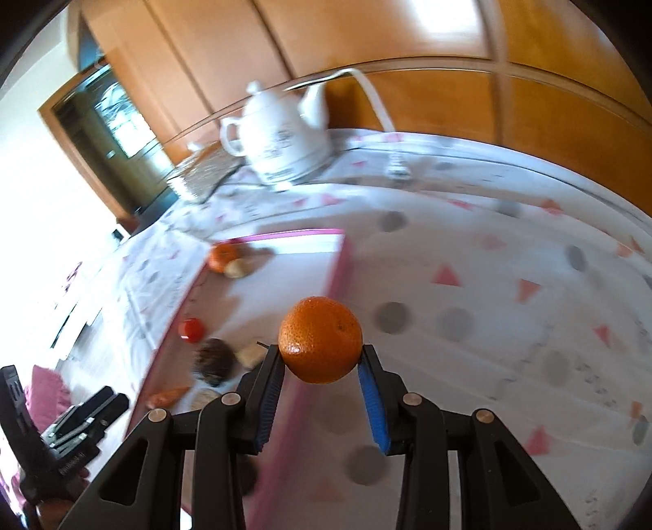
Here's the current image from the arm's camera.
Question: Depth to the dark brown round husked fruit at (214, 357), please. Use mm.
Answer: 205 mm, roughly.

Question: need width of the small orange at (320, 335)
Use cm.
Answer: It measures about 4 cm.

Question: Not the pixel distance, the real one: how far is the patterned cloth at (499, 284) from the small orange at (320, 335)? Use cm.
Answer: 18 cm or so.

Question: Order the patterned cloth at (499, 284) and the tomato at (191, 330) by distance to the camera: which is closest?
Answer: The patterned cloth sits closer.

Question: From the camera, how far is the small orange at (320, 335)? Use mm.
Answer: The depth is 103 mm.

